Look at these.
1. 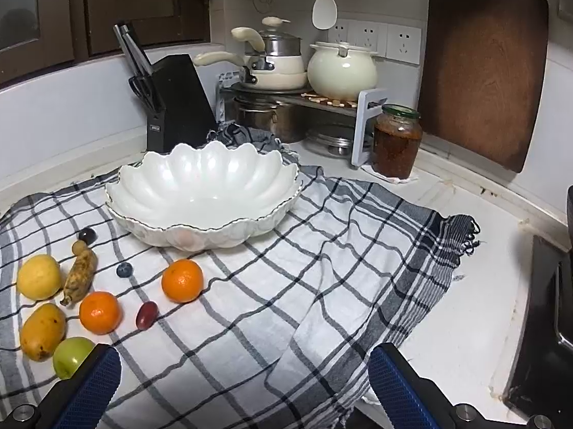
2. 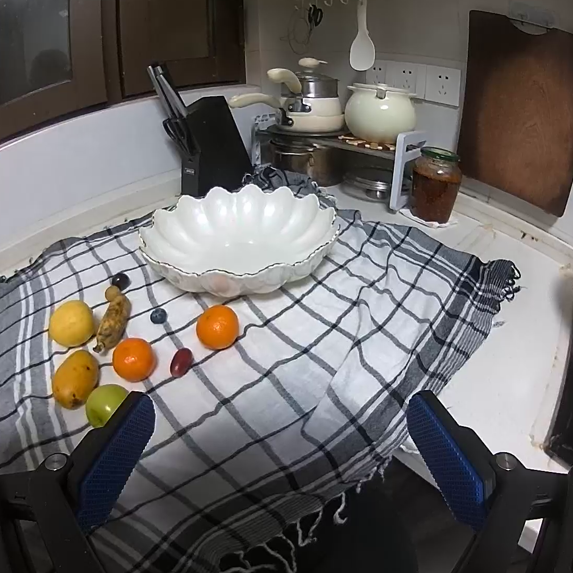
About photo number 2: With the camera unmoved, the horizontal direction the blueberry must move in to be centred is right.
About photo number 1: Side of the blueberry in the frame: left.
